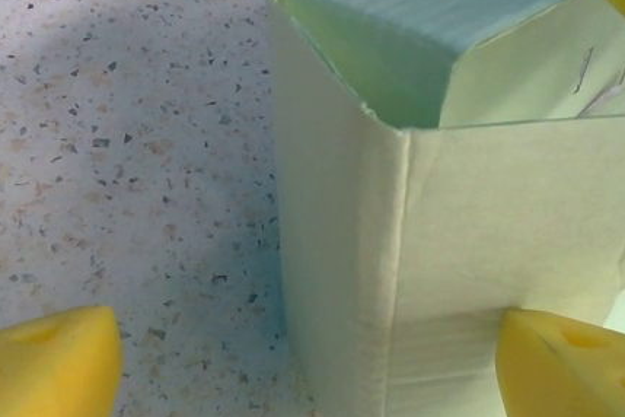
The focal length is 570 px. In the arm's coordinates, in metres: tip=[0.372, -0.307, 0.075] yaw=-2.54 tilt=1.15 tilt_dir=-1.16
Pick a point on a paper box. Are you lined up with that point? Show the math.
Paper box: pixel (485, 145)
Where the gripper would land, going straight down: (211, 405)
Offset right in the image ≈ 0.007 m
Offset up in the image ≈ 0.014 m
Image right, in the arm's axes = (cos(yaw), sin(yaw)) = (cos(-2.54), sin(-2.54)) = (-0.824, -0.566)
Image up, in the arm's axes = (-sin(yaw), cos(yaw)) = (0.566, -0.824)
Move = offset right * image right + offset up * image up = 0.007 * (-0.824, -0.566) + 0.014 * (0.566, -0.824) = (0.002, -0.015) m
Target = tip + move = (0.372, -0.307) + (0.002, -0.015) = (0.374, -0.322) m
Length of the move = sqrt(0.002^2 + (-0.015)^2) = 0.015 m
Lined up (within 0.02 m)? 0.015 < 0.02, so yes
